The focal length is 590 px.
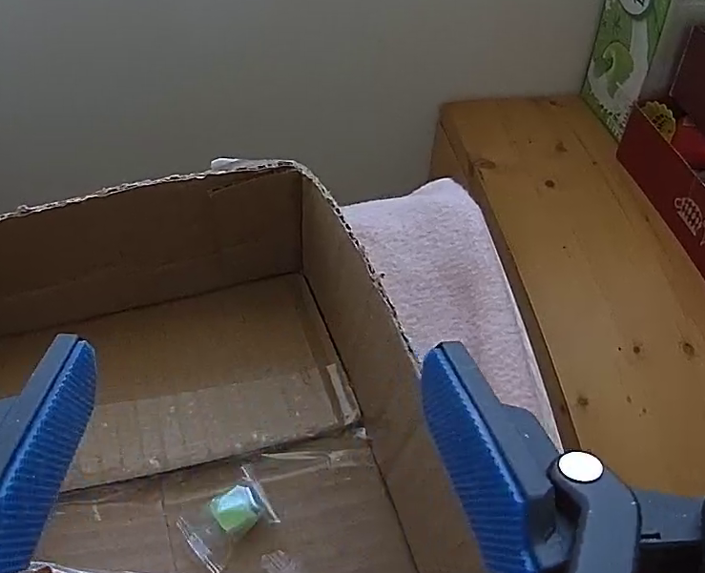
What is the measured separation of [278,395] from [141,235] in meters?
0.080

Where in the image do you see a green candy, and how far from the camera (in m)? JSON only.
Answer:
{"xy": [234, 508], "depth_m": 0.183}

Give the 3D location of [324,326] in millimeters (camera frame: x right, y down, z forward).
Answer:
(-11, 16, 235)

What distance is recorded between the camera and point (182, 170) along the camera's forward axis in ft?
2.427

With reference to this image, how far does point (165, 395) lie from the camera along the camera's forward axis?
215 millimetres

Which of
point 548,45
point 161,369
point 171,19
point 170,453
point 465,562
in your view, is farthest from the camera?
point 548,45

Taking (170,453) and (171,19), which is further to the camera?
(171,19)

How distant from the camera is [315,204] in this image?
0.209m

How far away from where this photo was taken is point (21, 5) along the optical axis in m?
0.502

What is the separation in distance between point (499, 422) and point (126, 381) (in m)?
0.168

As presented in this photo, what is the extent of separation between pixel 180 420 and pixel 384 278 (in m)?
0.106

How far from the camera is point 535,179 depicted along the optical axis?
0.662m

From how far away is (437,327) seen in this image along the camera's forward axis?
24.2cm

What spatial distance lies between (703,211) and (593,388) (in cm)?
23.4

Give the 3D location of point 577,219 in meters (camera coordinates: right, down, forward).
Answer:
(0.255, -0.067, 0.627)

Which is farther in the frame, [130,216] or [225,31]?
[225,31]

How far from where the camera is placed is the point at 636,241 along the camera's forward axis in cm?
60.9

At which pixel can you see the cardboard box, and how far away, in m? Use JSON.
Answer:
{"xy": [155, 254], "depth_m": 0.224}

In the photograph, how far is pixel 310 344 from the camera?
0.756 ft
